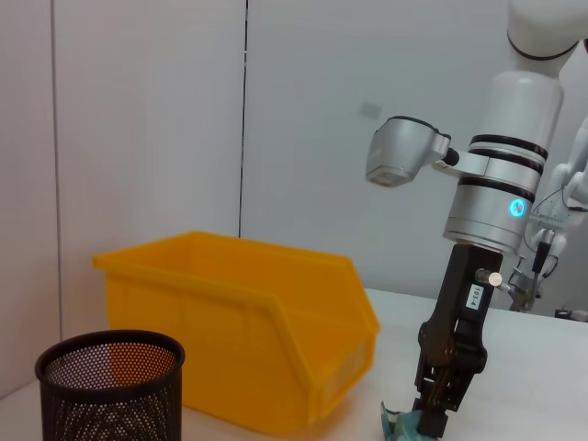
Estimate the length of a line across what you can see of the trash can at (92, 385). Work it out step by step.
Real size ≈ 7.4 cm
Endpoints: (40, 385), (181, 385)
Size in the image = 181 - 40 = 141 px
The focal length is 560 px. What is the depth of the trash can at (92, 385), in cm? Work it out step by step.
Depth = focal length × real size / size in the image = 560 × 7.4 / 141 = 29.4 cm
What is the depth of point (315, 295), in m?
0.526
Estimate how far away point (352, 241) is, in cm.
84.0
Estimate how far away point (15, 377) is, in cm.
48.6
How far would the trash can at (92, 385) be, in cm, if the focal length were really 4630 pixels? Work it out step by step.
Depth = focal length × real size / size in the image = 4630 × 7.4 / 141 = 243.0 cm
